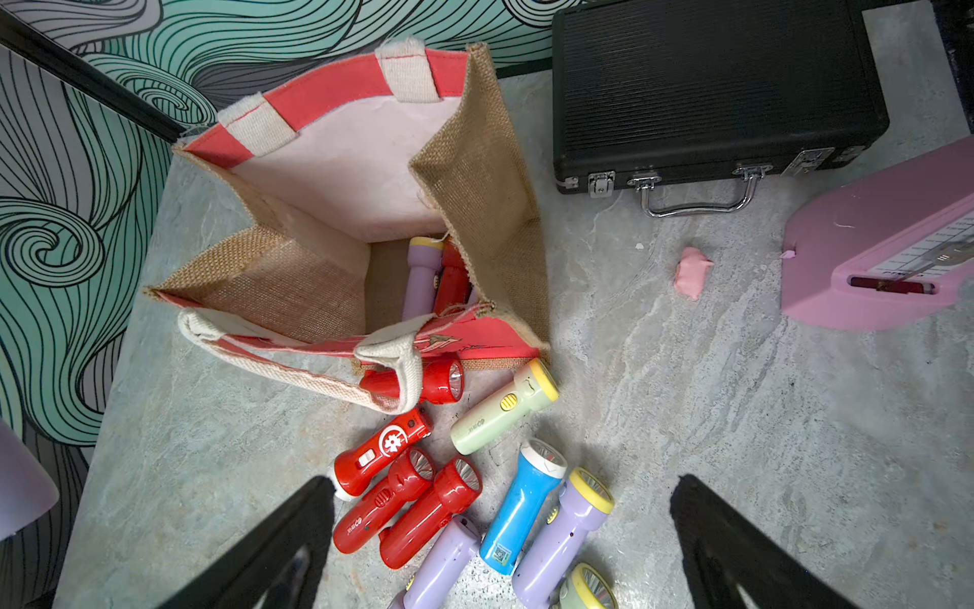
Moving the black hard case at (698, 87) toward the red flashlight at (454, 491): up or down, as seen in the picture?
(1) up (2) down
2
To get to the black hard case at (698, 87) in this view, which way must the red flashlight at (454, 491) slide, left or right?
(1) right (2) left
1
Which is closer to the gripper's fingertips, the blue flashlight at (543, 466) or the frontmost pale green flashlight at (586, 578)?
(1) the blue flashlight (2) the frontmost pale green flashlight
1
